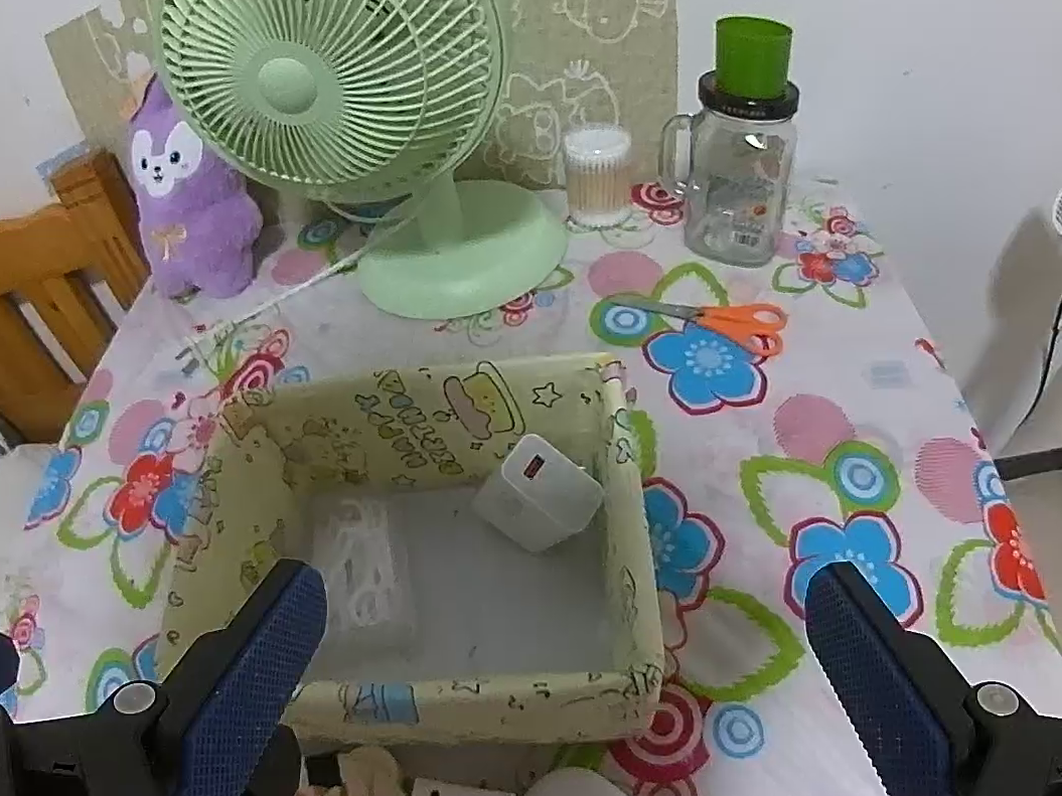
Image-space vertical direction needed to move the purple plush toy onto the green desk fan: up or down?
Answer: up
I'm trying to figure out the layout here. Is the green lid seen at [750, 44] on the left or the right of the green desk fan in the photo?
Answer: right
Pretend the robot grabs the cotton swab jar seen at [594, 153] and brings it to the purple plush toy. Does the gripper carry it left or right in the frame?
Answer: left
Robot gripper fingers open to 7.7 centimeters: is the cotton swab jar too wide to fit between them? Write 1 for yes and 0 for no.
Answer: 0
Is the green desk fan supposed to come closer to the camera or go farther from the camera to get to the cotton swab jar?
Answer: farther
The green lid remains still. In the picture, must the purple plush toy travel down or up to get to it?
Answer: up
